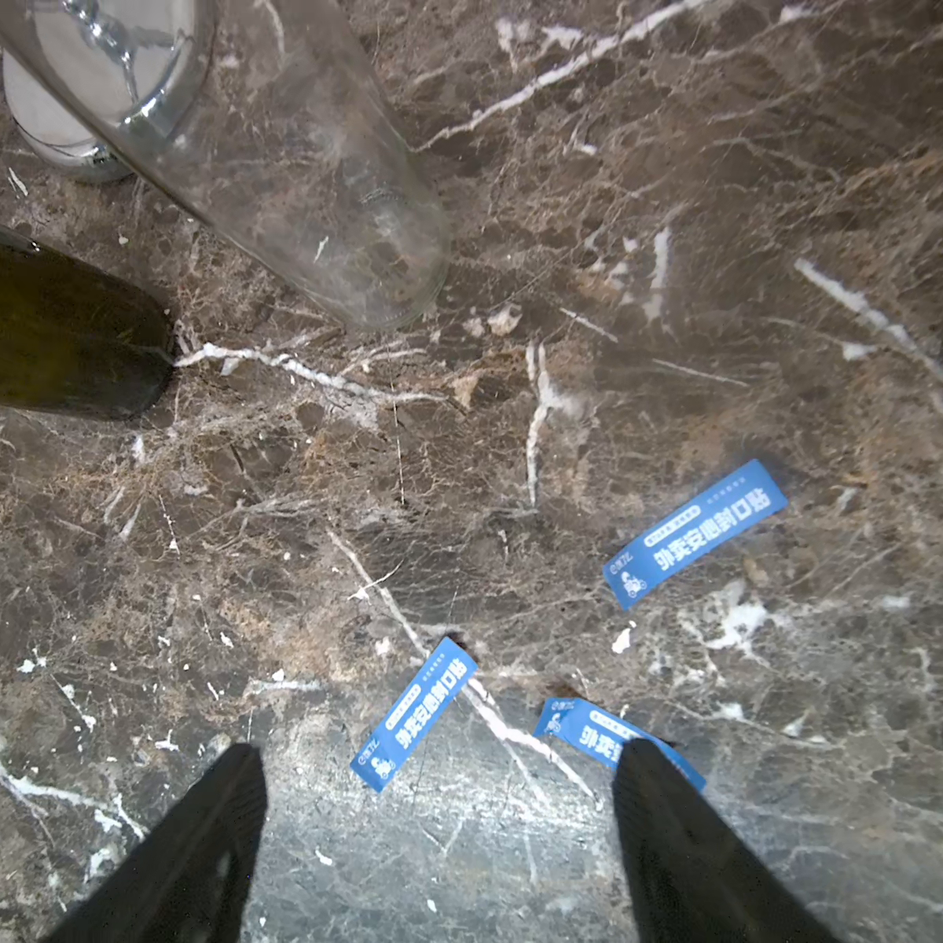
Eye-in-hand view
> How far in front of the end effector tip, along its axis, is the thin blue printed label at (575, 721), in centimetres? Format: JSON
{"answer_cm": 10.1}
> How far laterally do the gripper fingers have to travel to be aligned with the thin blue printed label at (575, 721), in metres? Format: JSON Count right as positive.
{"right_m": 0.059}
